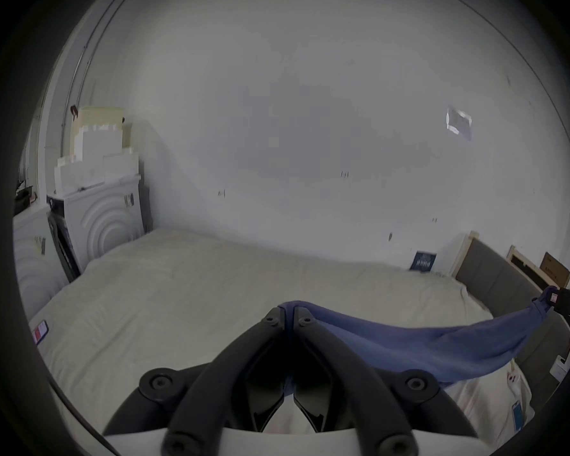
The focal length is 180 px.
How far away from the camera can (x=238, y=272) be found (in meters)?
0.749

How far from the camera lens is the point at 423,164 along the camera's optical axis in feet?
2.428

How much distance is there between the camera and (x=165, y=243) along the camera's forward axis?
847mm

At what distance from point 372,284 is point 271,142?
2.776 feet

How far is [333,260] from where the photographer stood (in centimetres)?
95.3

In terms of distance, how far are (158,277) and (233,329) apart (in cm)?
39.3

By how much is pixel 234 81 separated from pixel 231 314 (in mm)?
1090

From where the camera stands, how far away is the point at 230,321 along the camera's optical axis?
1.622 feet

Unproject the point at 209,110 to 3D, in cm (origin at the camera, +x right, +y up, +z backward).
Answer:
(-42.3, 65.5, -82.1)

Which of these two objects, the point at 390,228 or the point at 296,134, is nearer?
the point at 296,134

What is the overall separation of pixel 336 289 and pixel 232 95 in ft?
3.567

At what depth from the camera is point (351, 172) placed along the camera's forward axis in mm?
833

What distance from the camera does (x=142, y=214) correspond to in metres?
1.125

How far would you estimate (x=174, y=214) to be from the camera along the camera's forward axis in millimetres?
1084

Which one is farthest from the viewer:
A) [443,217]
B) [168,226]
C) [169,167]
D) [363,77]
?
[168,226]

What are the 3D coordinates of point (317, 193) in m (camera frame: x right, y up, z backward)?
(0.165, 0.176, -0.897)

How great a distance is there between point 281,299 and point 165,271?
49.9 centimetres

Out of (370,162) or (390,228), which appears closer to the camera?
(370,162)

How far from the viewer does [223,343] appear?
1.374 feet

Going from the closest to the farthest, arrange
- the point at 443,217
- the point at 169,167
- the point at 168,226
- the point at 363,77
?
the point at 363,77
the point at 443,217
the point at 169,167
the point at 168,226

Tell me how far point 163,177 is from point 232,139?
1.861ft

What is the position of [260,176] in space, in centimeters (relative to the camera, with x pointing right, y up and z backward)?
(-12.6, 26.7, -91.4)
